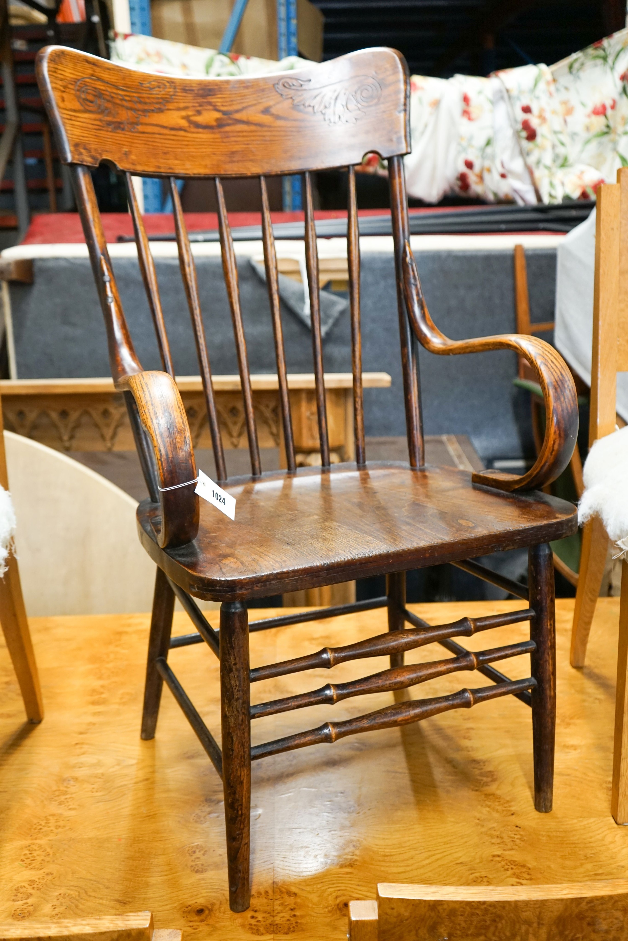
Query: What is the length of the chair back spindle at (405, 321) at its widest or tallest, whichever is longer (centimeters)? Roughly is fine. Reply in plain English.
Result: The true length of the chair back spindle at (405, 321), not its pixel size, is 45 cm.
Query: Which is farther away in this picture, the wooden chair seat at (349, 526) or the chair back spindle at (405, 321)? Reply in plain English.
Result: Looking at the wooden chair seat at (349, 526) and the chair back spindle at (405, 321), the one further back is the chair back spindle.
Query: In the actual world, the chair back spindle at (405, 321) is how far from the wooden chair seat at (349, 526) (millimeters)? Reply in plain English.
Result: As the crow flies, the chair back spindle at (405, 321) to the wooden chair seat at (349, 526) is 409 mm.
